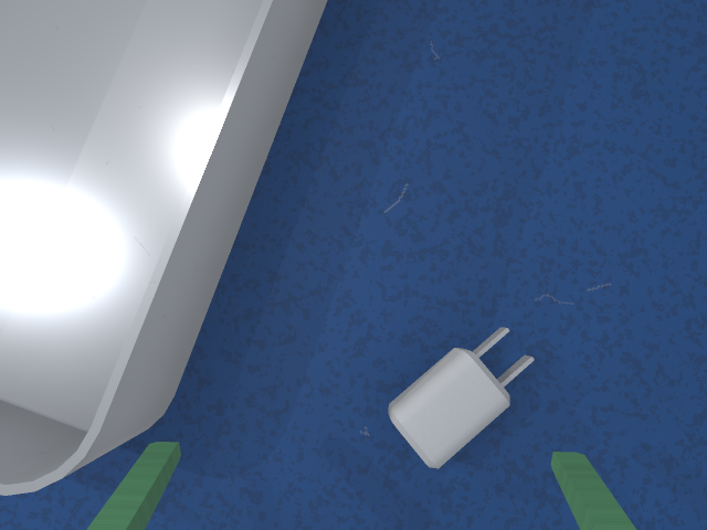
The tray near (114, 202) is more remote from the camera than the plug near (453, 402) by 0.024 m.
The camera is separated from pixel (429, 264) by 0.171 m.
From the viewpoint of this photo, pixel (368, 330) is 0.168 m away.
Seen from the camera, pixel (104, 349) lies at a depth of 0.164 m.
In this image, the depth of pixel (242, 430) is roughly 0.164 m.
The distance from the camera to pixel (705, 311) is 0.170 m.
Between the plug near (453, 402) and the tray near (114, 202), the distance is 0.141 m.
